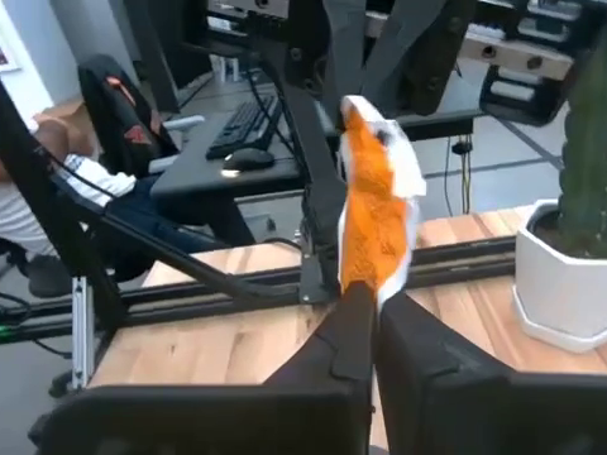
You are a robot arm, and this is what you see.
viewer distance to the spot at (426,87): 175 millimetres
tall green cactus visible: Yes
